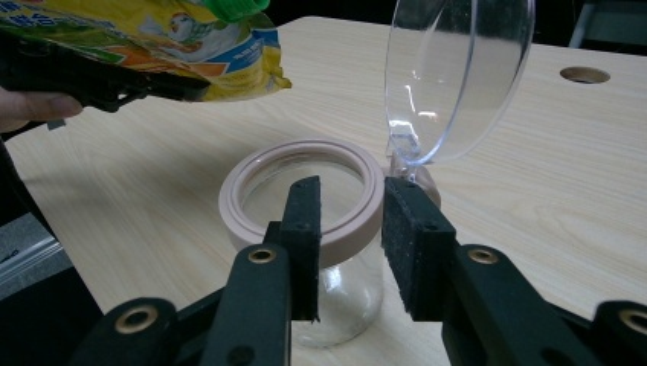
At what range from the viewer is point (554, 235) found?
0.752ft

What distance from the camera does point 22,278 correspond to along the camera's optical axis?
3.273 ft

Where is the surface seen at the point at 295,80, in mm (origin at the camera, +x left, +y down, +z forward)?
(40, -149, 479)

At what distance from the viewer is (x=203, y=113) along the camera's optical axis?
0.43 meters

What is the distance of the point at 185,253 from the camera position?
0.26m

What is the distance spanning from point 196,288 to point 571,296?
0.24m

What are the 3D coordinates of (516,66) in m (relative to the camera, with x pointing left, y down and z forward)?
(-0.054, -0.032, 0.091)

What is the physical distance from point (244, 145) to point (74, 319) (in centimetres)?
22.8

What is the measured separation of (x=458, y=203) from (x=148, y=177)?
0.971ft

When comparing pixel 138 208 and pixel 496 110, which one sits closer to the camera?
pixel 496 110

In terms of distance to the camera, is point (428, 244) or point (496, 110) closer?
point (428, 244)

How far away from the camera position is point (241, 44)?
18.1cm

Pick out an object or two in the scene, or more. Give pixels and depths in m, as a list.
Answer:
- pouch (176, 29): 0.149 m
- jar (252, 183): 0.177 m

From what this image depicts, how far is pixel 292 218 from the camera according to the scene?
80 mm

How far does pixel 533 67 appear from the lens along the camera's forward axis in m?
0.42

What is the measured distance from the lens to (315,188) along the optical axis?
101mm

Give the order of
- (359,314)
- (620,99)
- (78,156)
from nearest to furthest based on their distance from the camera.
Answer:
(359,314) < (620,99) < (78,156)

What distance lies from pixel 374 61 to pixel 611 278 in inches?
15.55
